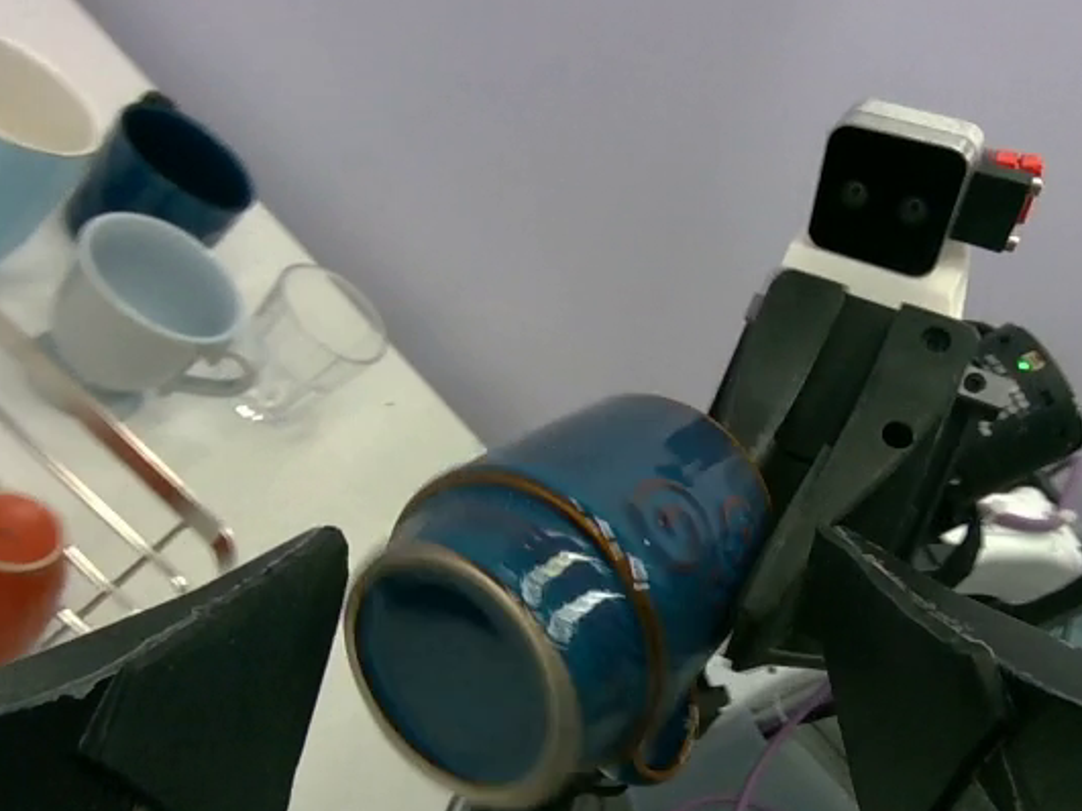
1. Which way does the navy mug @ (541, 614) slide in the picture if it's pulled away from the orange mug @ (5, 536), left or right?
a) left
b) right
b
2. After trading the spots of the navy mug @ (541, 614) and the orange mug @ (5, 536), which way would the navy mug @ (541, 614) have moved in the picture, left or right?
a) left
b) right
a
